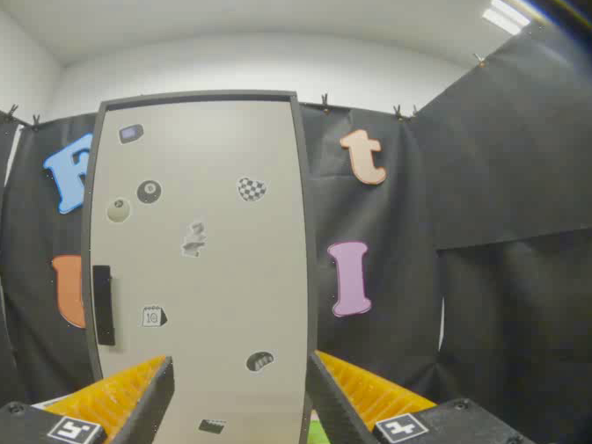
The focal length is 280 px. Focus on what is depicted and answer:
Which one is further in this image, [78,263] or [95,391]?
[78,263]

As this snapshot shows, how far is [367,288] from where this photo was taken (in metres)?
1.043

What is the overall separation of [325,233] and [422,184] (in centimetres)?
51.0

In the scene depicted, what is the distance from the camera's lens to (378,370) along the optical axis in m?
0.982

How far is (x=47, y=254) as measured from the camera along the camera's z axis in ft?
2.436

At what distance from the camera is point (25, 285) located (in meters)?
0.676

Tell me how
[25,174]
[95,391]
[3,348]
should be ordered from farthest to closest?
[25,174], [3,348], [95,391]

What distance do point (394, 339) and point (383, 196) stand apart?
65.9 cm

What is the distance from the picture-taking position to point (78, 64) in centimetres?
143.4

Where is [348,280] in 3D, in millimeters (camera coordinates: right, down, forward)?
(204, 241, 1031)

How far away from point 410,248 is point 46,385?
1.642 meters

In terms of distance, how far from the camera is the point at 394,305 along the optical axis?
1.035 m

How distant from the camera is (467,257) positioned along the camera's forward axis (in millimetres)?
917

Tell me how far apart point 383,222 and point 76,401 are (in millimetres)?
1130

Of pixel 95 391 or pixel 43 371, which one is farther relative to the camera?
pixel 43 371

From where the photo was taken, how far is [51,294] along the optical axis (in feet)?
2.342

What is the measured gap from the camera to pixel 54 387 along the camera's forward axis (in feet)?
2.007

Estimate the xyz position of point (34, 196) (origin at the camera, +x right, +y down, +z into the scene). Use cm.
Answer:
(-102.1, -15.4, 76.9)

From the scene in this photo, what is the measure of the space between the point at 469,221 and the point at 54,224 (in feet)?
5.064

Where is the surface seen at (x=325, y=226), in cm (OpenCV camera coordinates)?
(11.3, 1.7, 105.5)

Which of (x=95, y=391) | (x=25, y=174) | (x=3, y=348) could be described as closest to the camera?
(x=95, y=391)

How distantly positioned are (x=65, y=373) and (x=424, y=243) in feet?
5.107

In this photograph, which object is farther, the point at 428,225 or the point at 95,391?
the point at 428,225
